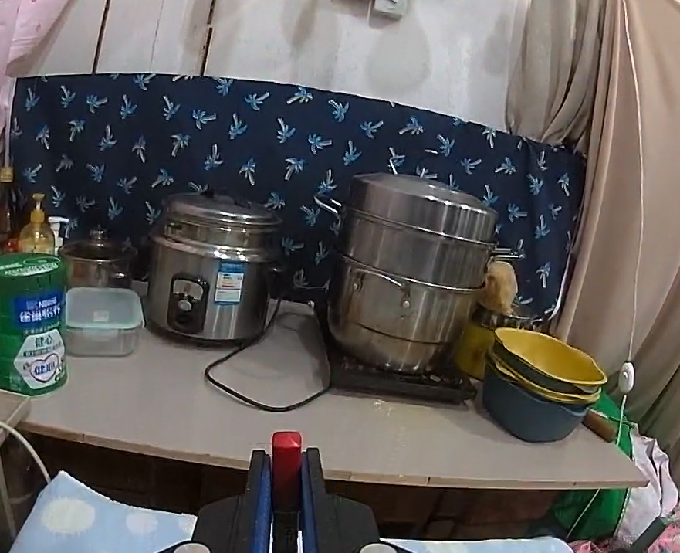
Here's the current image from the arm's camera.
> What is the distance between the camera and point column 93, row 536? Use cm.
38.1 cm
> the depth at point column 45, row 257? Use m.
0.595 m
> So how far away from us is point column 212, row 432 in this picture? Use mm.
605 mm
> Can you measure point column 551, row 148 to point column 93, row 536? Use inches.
49.0 in
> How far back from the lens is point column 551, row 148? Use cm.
112.3 cm
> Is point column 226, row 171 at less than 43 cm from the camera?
No
